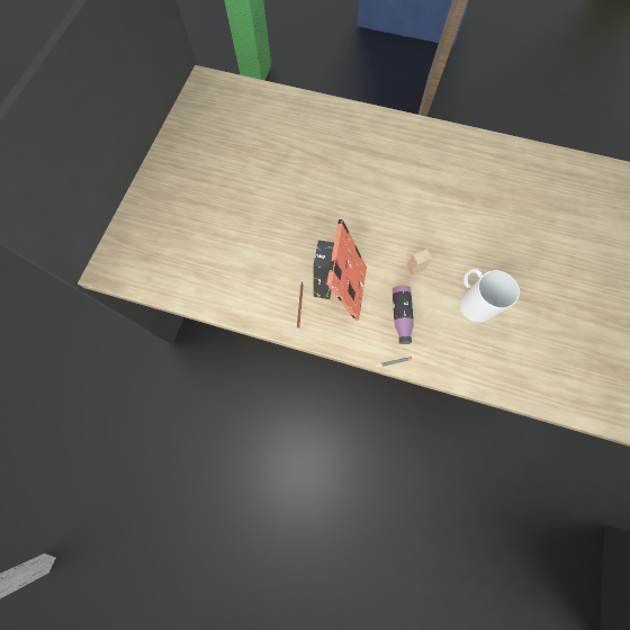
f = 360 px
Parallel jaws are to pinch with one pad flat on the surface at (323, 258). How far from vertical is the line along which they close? 0°
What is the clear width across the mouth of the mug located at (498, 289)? 3.4 inches
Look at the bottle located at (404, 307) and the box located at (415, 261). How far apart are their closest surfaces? 2.0 inches
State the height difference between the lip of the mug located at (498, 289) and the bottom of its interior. 4.4 inches
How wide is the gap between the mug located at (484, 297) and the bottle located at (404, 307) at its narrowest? 5.0 inches
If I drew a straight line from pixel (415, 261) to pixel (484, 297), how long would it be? 8.1 inches
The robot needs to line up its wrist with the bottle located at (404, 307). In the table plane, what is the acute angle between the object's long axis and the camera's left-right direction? 90°
